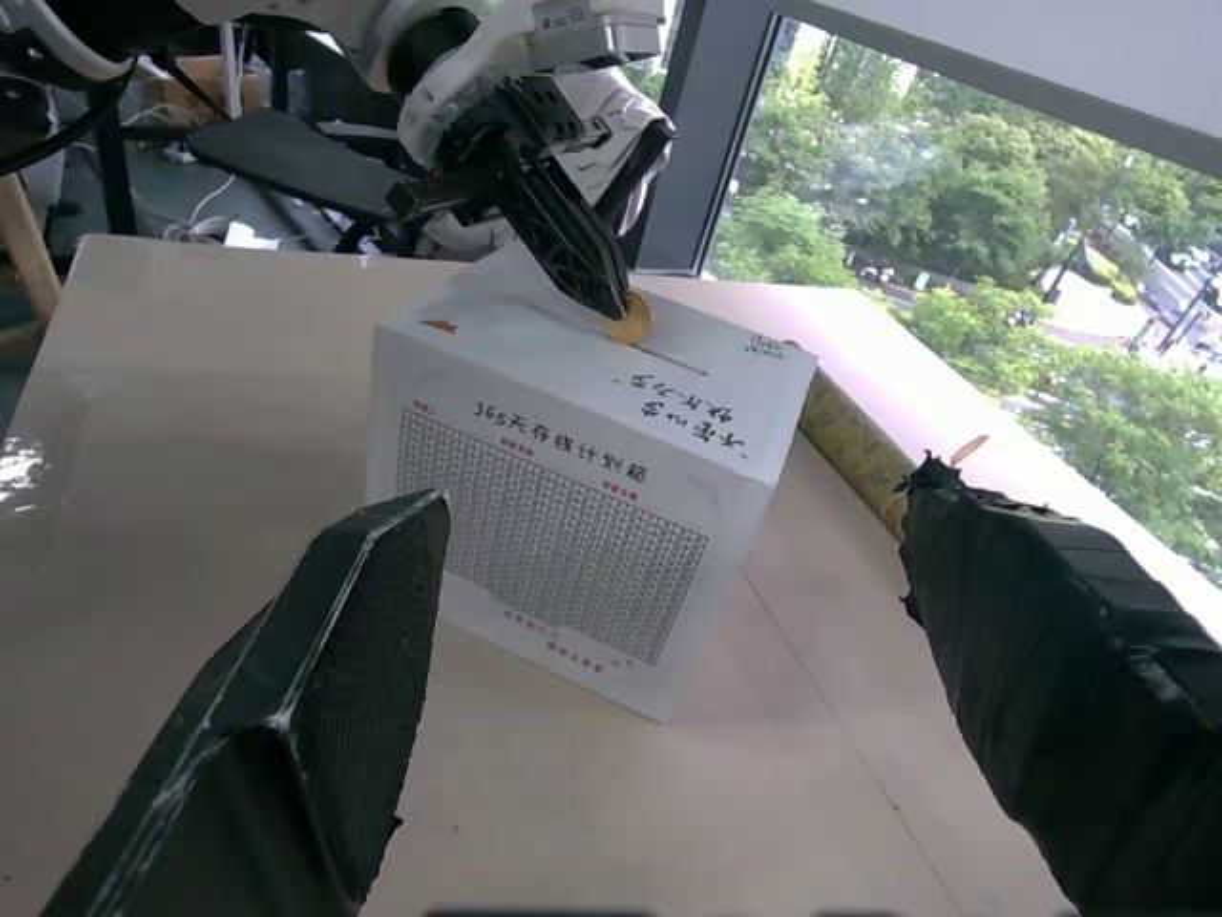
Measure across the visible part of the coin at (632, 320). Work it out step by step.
True size ≈ 2.1 cm
Edge pixels: (618, 341), (646, 302)
Size in the image = sqrt((646 - 618)^2 + (341 - 302)^2) = 48 px
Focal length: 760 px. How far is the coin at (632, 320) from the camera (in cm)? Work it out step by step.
Depth = focal length * true size / size in the image = 760 * 2.1 / 48 = 33.2 cm
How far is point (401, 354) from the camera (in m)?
0.30
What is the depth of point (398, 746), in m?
0.08
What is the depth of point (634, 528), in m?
0.30
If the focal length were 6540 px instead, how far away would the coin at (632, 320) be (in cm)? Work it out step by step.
Depth = focal length * true size / size in the image = 6540 * 2.1 / 48 = 286.1 cm
